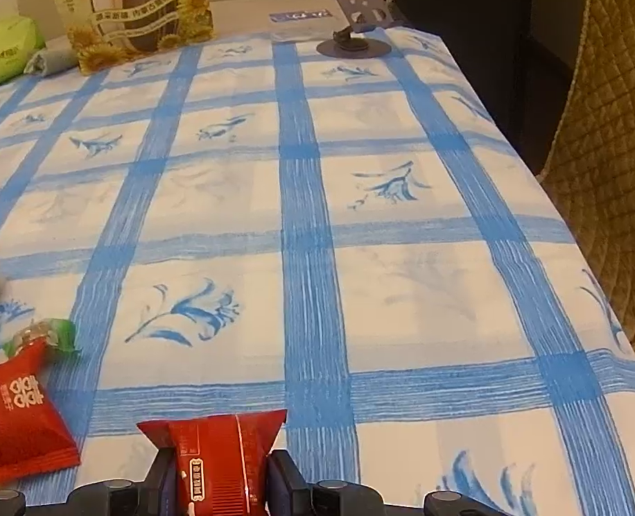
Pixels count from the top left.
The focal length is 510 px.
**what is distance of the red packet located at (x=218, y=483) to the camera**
Approximately 11.2 centimeters

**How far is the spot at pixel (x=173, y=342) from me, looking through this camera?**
Approximately 24.4 centimeters

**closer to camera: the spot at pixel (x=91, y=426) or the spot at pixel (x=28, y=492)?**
The spot at pixel (x=28, y=492)

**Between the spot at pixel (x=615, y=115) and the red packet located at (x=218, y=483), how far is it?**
Approximately 84.7 centimeters

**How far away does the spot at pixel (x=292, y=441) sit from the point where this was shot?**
Approximately 20.2 centimeters

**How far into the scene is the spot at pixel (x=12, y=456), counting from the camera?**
Approximately 18.1 centimeters

